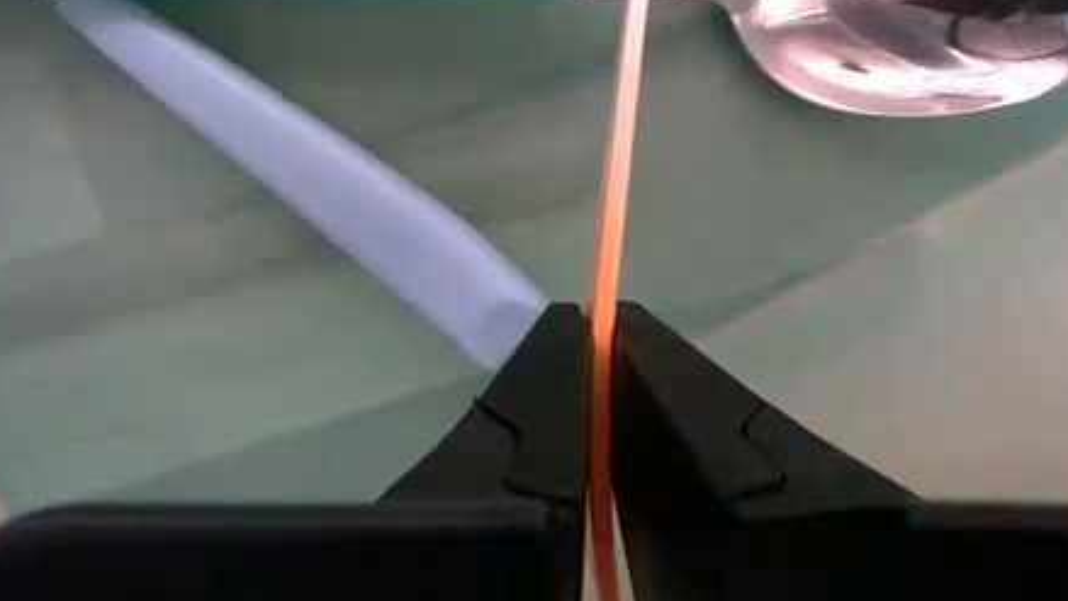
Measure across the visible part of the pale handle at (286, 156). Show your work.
Real size: about 1.3 cm
Edge pixels: (265, 183), (318, 119)
Apparent size = sqrt((318 - 265)^2 + (183 - 119)^2) = 83 px
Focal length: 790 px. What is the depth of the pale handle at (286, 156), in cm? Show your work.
Distance = focal length * real size / apparent size = 790 * 1.3 / 83 = 12.4 cm
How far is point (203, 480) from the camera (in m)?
0.144
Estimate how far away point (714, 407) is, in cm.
7.4
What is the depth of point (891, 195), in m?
0.141
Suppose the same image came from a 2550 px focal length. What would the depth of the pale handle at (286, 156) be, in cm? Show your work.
Distance = focal length * real size / apparent size = 2550 * 1.3 / 83 = 39.9 cm
